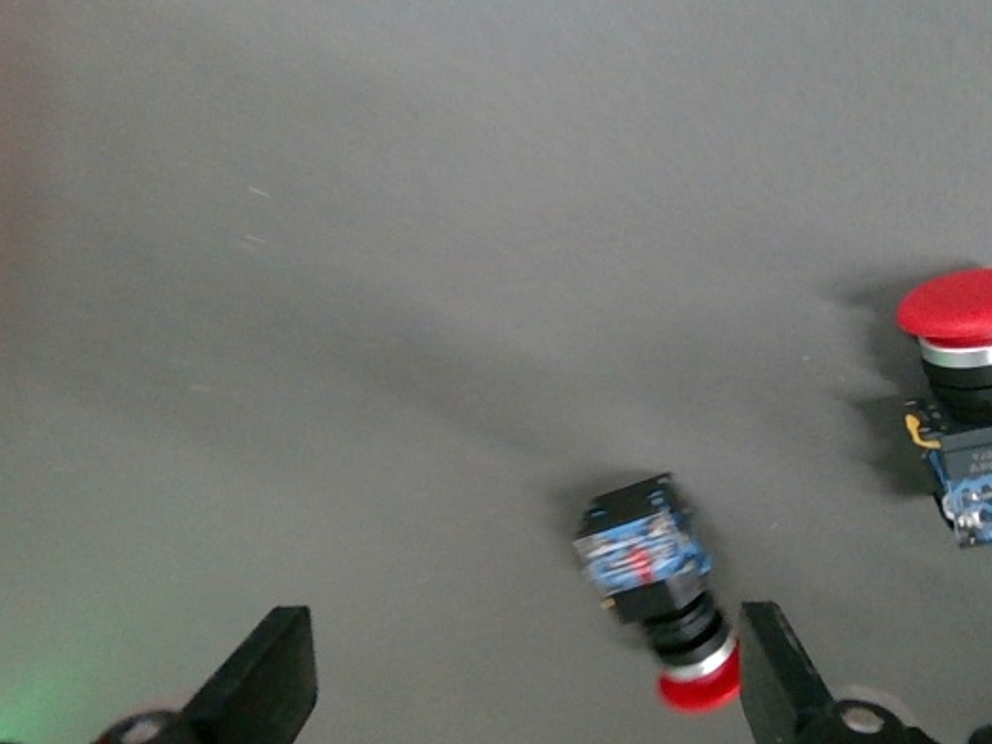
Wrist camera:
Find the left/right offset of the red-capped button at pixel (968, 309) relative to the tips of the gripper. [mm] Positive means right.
+118
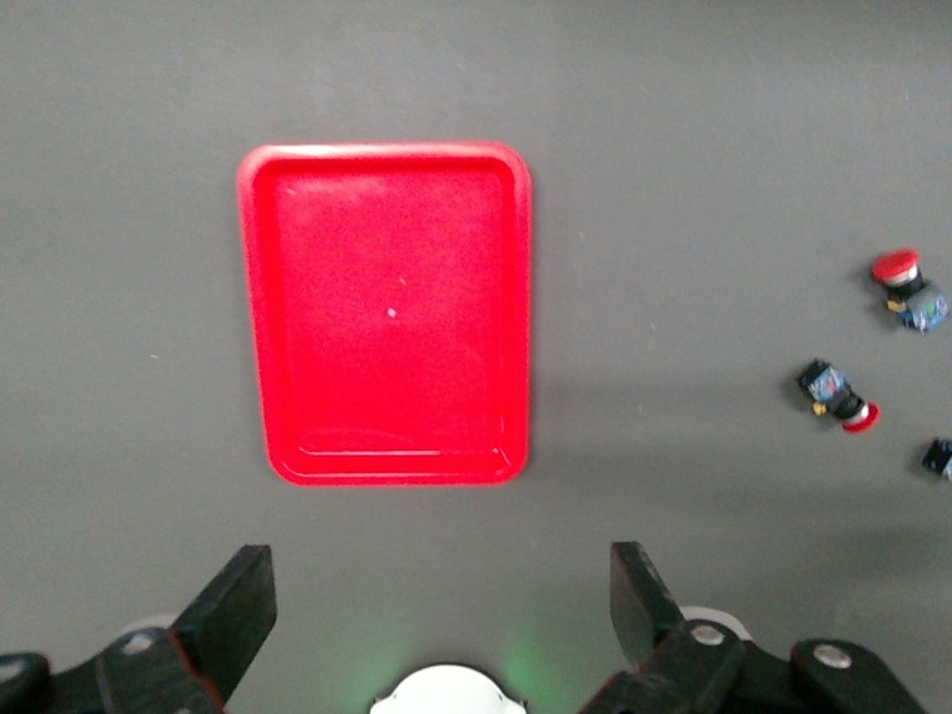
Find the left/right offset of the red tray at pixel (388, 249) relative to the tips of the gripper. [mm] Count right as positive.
-80
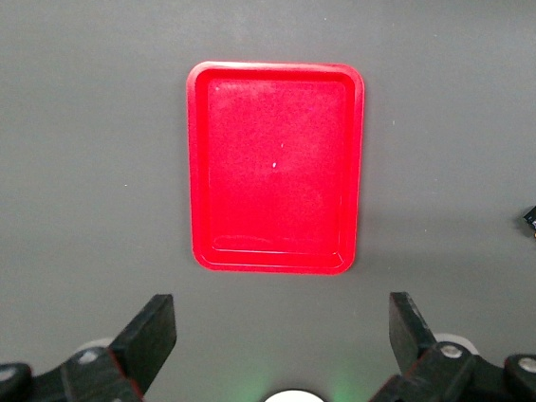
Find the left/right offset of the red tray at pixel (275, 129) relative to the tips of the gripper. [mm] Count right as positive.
-40
